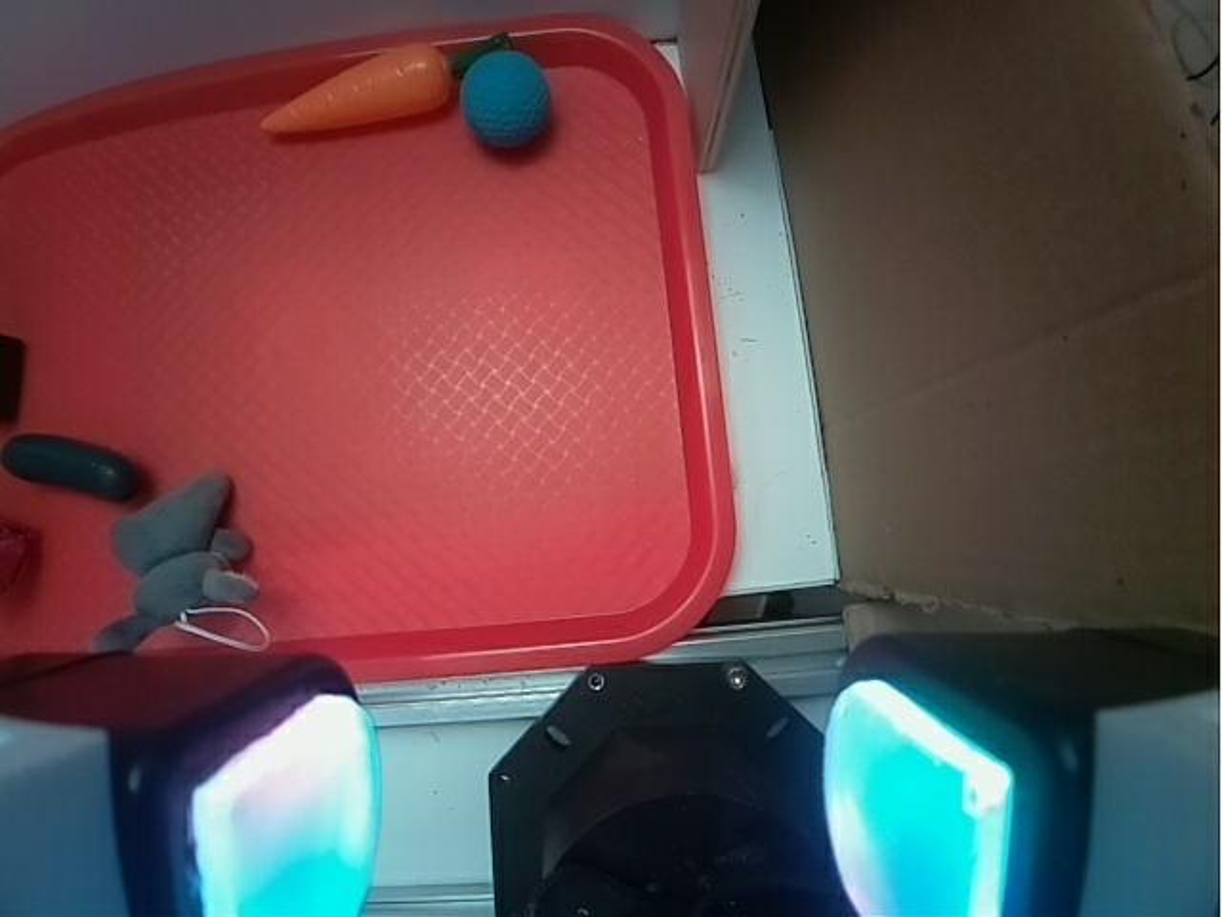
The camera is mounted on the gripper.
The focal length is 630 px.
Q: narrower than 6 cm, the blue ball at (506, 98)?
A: Yes.
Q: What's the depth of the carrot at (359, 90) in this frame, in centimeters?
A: Roughly 28.8 cm.
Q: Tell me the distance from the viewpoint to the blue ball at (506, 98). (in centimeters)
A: It's 27.4 cm away.
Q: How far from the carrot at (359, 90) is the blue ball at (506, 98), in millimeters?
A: roughly 74 mm
